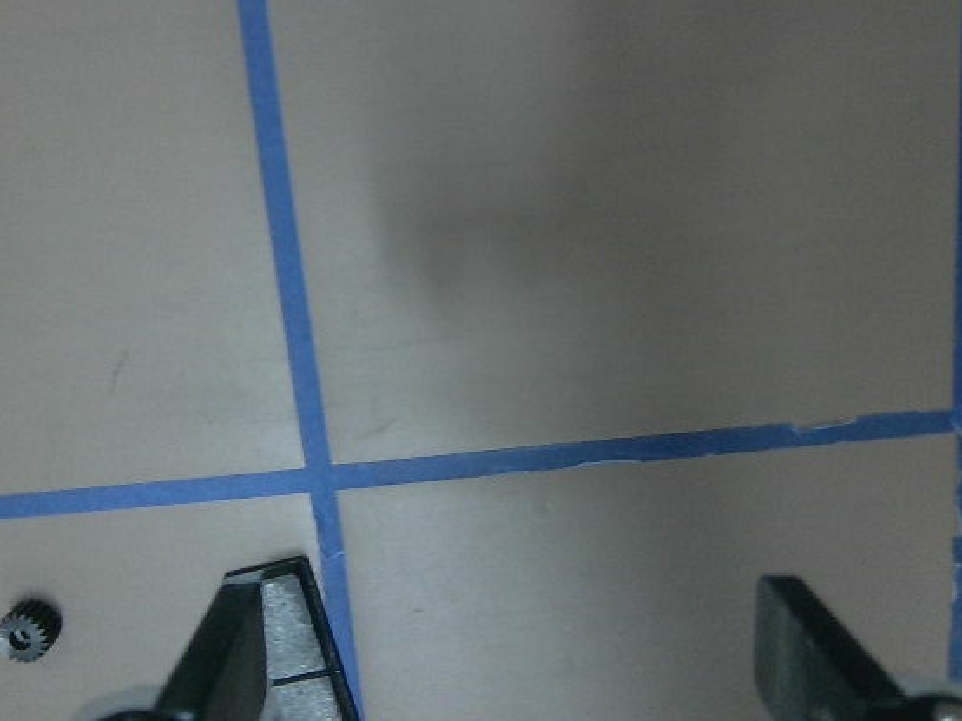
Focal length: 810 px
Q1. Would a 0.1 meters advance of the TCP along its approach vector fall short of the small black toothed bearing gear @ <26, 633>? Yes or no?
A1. Yes

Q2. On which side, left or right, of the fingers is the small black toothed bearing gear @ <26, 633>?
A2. Left for the small black toothed bearing gear @ <26, 633>.

